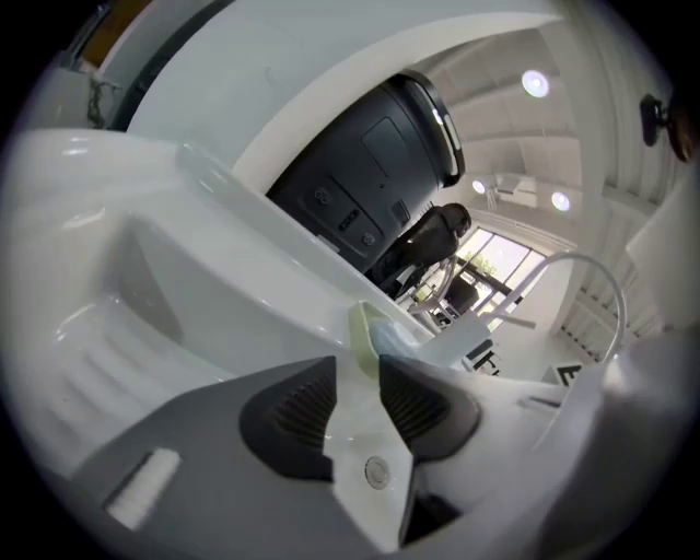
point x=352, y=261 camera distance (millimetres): 630
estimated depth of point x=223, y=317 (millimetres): 87
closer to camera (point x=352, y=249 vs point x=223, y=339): point x=223, y=339
